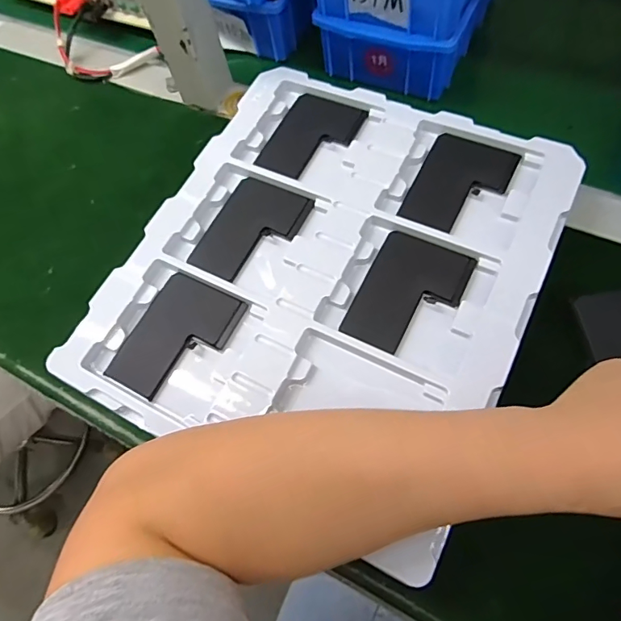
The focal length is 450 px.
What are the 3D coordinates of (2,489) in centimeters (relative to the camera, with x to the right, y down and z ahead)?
(-72.3, 41.9, 105.7)

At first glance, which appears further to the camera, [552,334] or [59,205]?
[59,205]

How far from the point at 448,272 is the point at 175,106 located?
333 millimetres

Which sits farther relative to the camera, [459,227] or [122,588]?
[459,227]

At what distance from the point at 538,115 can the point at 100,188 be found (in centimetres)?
52.1

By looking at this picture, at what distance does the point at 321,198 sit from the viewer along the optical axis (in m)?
0.351

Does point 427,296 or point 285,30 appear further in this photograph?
point 285,30

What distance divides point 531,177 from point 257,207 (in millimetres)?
210

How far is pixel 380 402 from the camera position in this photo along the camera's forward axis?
293 mm

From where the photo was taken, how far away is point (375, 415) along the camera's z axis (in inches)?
9.34

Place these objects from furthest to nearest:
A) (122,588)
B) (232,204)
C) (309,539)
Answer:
1. (232,204)
2. (309,539)
3. (122,588)

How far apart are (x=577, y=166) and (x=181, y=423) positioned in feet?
1.098

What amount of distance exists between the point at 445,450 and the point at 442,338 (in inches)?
3.77

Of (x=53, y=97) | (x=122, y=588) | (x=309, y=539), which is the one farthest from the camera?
(x=53, y=97)

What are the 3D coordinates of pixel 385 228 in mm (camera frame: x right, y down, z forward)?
(56, -61, 337)

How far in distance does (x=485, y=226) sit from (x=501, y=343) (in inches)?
3.67

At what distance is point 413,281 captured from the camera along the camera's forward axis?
31.7 centimetres

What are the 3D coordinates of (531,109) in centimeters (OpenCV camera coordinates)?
(27.8, -25.4, 56.9)

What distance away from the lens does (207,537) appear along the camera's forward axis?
19.8 cm

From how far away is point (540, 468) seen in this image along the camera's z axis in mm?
208

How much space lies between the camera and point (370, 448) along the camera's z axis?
22.2 cm

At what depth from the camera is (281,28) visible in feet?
1.469

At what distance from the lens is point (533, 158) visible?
345 mm
